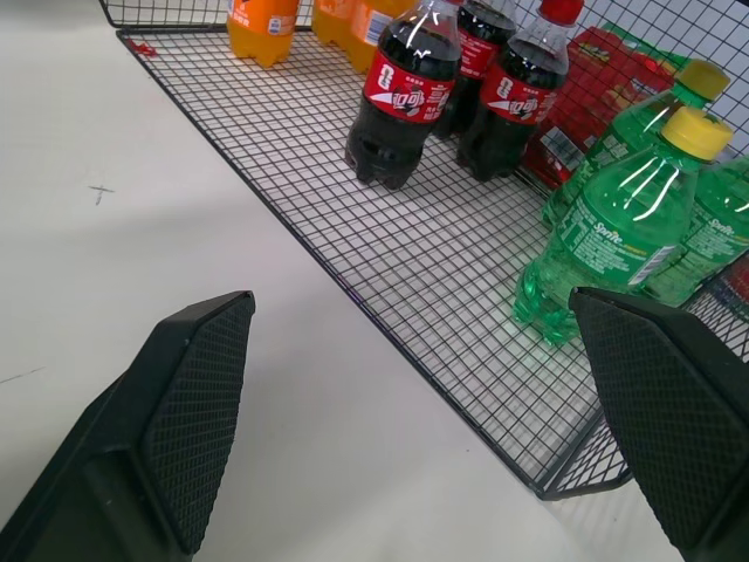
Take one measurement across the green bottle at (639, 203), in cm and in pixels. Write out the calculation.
Real size: about 15.8 cm
Edge pixels: (544, 336), (704, 114)
Size in the image = sqrt((704 - 544)^2 + (336 - 114)^2) = 274 px
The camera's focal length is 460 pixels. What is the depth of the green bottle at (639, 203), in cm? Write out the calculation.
Distance from the camera = focal length * real size / size in the image = 460 * 15.8 / 274 = 26.5 cm
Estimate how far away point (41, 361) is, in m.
0.205
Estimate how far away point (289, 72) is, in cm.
45.5
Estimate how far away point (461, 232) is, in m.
0.380
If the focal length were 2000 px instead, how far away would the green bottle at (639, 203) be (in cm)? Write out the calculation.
Distance from the camera = focal length * real size / size in the image = 2000 * 15.8 / 274 = 115.3 cm
